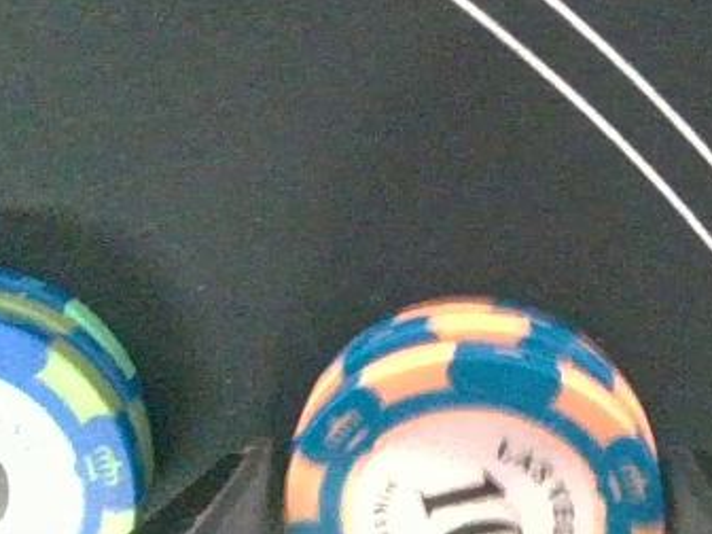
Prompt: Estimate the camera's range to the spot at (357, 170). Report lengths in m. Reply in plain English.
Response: That's 0.096 m.

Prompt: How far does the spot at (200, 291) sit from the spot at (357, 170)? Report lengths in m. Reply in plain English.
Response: They're about 0.023 m apart.

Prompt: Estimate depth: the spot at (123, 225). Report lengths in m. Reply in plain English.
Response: Approximately 0.100 m.

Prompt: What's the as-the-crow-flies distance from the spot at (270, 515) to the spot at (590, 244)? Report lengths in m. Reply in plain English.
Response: 0.047 m or so.

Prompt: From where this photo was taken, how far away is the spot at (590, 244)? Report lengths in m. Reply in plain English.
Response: 0.095 m, roughly.

